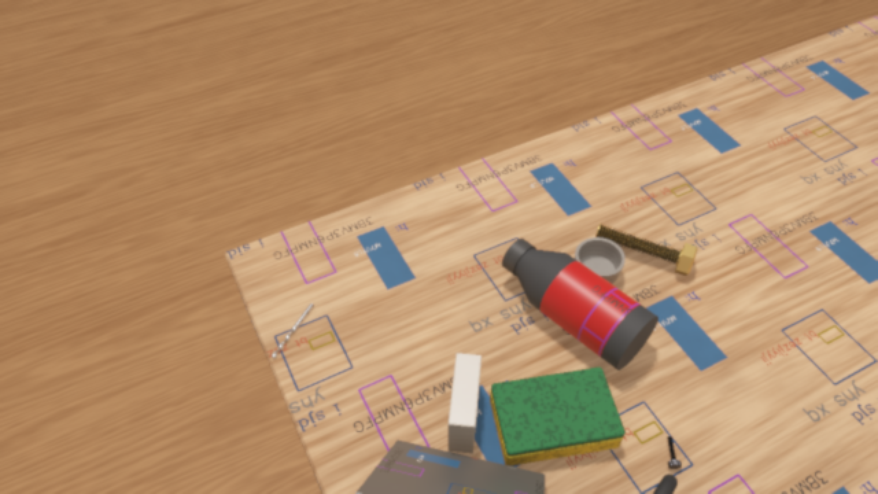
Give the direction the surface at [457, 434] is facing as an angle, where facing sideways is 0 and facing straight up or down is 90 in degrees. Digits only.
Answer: 0
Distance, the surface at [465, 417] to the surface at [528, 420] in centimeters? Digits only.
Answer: 5
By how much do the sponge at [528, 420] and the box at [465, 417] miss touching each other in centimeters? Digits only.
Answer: 1
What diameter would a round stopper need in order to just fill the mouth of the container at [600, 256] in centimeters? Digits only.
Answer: 4
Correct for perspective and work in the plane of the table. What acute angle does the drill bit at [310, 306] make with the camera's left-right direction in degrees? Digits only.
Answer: 64
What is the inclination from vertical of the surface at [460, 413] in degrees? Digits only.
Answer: 90
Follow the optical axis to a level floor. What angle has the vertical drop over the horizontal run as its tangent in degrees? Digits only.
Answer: 50
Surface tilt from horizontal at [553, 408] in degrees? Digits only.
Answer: 0
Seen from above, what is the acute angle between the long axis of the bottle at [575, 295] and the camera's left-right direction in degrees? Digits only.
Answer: 45
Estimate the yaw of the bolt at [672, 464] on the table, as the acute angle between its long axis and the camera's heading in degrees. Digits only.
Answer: 2
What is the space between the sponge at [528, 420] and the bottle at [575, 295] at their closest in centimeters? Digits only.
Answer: 1
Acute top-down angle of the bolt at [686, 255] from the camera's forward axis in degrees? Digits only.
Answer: 65
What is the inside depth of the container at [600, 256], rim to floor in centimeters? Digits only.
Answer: 2
